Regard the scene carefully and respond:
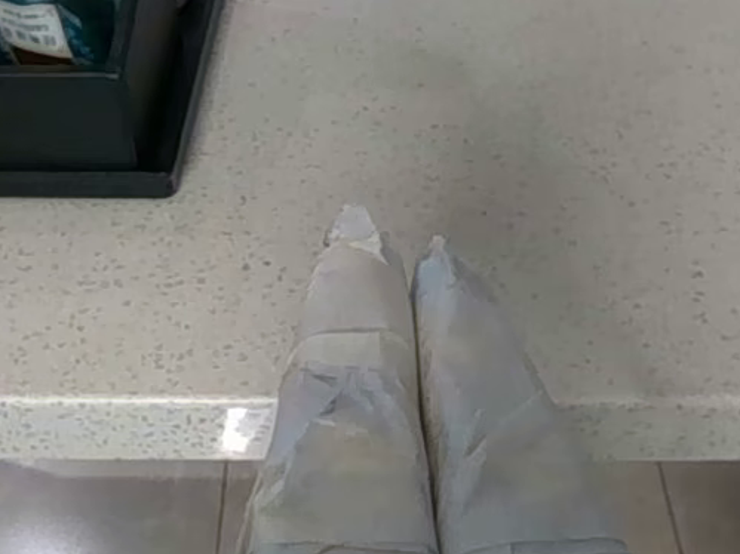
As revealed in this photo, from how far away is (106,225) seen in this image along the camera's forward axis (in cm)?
39.6

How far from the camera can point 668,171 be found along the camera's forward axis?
16.13 inches

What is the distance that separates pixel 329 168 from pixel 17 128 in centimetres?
13.1

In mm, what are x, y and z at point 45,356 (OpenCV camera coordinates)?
(-120, 29, 346)

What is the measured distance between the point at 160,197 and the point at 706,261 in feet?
0.72

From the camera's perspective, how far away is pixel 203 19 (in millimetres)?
487

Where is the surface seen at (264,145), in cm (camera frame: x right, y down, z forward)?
(-4.8, -5.7, 43.0)

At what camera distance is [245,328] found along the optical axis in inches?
13.94

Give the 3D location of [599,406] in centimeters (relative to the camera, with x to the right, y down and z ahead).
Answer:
(7.7, 4.4, 32.6)

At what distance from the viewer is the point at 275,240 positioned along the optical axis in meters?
0.39

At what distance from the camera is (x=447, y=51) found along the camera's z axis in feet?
1.56

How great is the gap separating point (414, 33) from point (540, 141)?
102 millimetres

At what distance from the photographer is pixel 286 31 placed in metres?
0.49

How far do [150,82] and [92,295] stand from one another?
10.3cm

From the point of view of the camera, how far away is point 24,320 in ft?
1.18

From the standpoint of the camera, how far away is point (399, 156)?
422 millimetres
